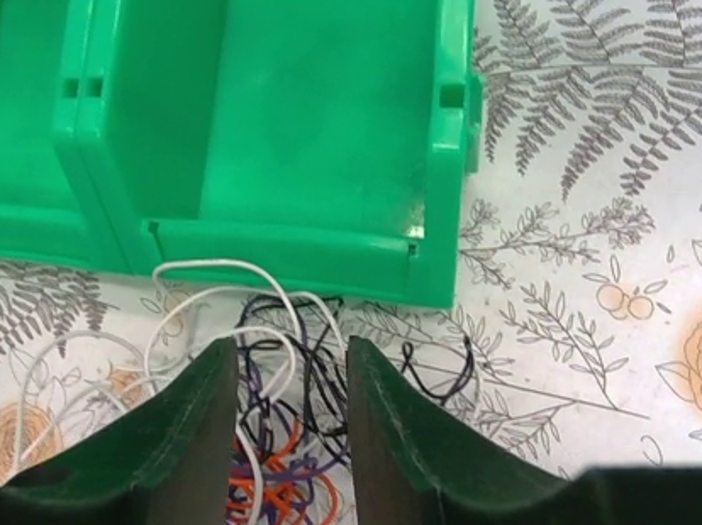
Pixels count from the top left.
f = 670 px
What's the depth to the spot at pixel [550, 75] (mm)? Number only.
262
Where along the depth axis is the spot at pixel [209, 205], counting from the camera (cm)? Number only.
27.7
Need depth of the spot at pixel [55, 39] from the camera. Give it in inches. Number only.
12.0
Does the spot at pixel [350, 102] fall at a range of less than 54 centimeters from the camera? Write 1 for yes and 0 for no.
1
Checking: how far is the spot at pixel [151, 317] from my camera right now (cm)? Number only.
28.1
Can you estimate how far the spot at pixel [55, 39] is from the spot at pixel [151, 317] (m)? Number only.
0.143
